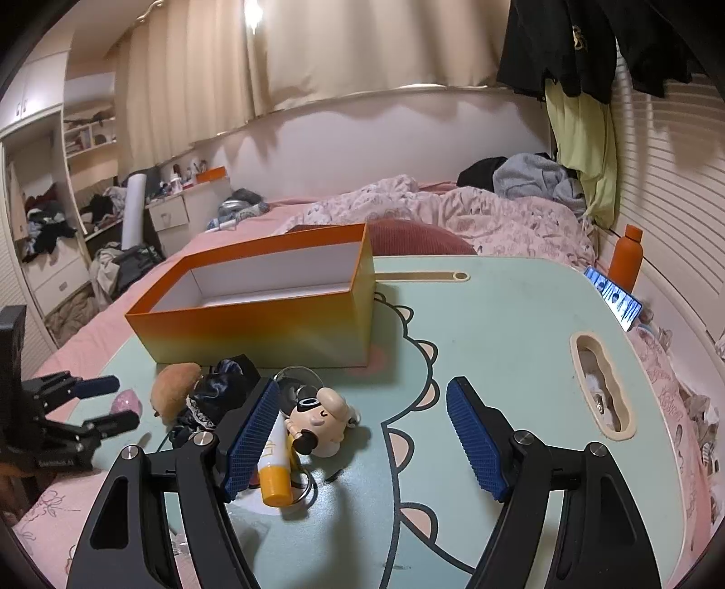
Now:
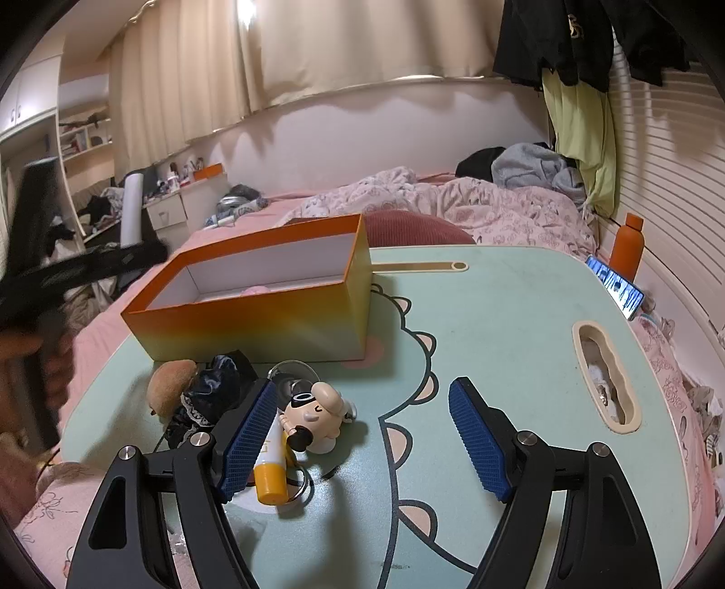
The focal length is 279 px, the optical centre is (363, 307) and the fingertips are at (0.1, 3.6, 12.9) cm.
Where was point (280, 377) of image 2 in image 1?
[285, 381]
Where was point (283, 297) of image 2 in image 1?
[289, 304]
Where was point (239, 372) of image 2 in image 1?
[245, 376]
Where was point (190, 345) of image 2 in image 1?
[194, 348]
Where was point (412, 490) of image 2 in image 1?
[413, 494]
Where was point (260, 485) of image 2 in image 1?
[265, 488]
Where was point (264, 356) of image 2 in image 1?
[269, 361]
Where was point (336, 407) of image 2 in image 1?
[341, 412]
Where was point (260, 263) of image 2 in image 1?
[264, 269]
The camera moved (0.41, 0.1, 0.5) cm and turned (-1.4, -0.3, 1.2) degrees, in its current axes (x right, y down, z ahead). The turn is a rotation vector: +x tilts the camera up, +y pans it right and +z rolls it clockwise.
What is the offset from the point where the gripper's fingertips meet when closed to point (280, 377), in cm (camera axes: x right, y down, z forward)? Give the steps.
Same point in image 1: (285, 381)
Lens distortion: small
Without the rotation = (285, 381) rotated by (1.4, 0.3, -1.2) degrees = (289, 375)
Shift in x = 289 - 280 = 9 px, too small to triangulate
Depth by eye: about 18.3 cm
Right of the camera: about -5.8 cm
Down from the camera: about 4.8 cm
From the fingertips = (right, down, depth) - fingertips = (-5.8, 4.8, 18.3) - (0.1, 3.6, 12.9) = (-5.9, 1.2, 5.4) cm
Between the fingers? no
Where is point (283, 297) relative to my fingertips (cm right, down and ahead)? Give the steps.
Same point in image 1: (289, 304)
Lens distortion: small
Without the rotation = (289, 304) rotated by (1.4, 0.3, -1.2) degrees = (290, 299)
Shift in x = 290 - 283 = 7 px, too small to triangulate
Depth by eye: about 17.0 cm
Right of the camera = (x - centre x) * depth / focal length = (283 - 363) * 17.0 / 279 = -4.9 cm
Down from the camera = (y - centre y) * depth / focal length = (297 - 307) * 17.0 / 279 = -0.6 cm
From the fingertips = (right, down, depth) - fingertips = (-4.9, -0.6, 17.0) - (0.1, 3.6, 12.9) = (-5.0, -4.2, 4.1) cm
Between the fingers? no
